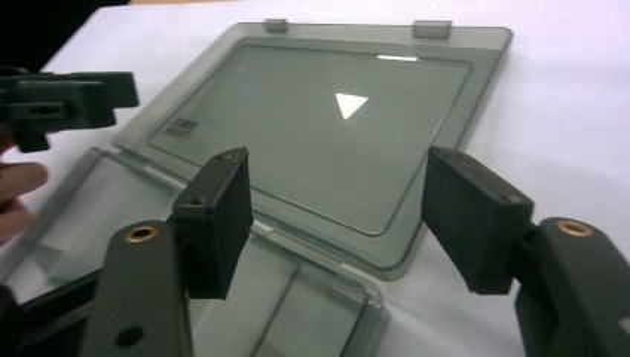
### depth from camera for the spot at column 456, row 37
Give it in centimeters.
approx. 17.9 centimeters

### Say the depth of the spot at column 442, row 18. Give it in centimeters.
approx. 19.1 centimeters

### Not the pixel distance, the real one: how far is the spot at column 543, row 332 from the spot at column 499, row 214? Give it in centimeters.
approx. 2.4 centimeters

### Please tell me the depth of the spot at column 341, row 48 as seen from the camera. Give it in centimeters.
approx. 21.3 centimeters

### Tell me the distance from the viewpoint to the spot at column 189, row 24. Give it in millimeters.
approx. 320 millimeters

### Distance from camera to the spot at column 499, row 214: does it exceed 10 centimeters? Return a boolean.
false

